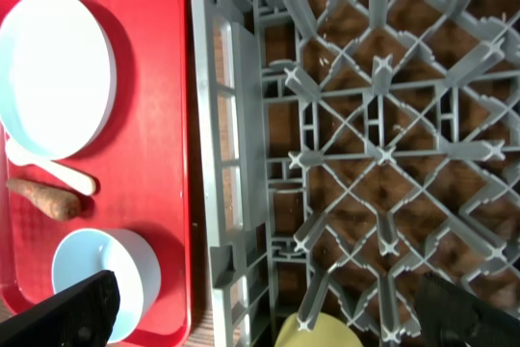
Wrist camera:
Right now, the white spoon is 43 centimeters from the gripper tips.
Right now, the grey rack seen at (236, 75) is 18 centimeters from the gripper tips.
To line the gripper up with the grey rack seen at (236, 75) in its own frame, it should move 2 centimeters left and 4 centimeters up.
